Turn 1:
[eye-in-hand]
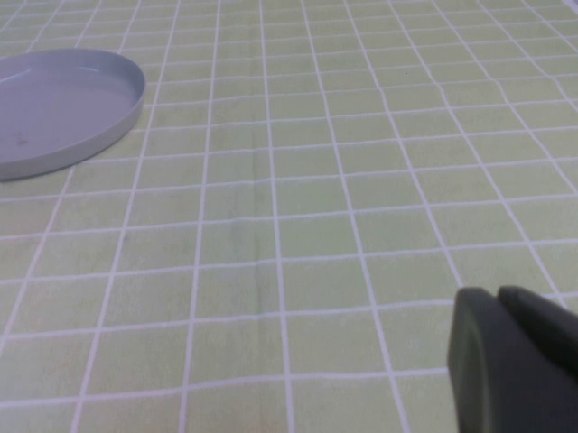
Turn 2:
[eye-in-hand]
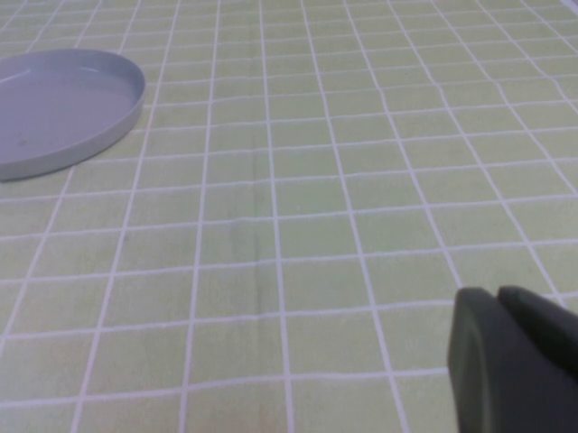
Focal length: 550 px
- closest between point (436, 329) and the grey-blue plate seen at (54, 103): point (436, 329)
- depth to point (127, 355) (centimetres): 28.9
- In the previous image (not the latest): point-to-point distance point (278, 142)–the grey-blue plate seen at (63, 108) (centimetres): 19.9
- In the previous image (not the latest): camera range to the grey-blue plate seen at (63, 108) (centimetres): 48.4
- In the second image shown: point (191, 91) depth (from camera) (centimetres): 50.5
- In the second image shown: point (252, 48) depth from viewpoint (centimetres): 56.9
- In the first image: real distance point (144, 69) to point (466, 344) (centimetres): 50.0
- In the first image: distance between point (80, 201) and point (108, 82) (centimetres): 17.8
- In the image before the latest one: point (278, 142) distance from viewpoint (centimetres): 43.5
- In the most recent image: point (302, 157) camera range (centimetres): 41.9
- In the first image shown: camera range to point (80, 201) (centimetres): 38.7
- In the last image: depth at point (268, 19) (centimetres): 62.5
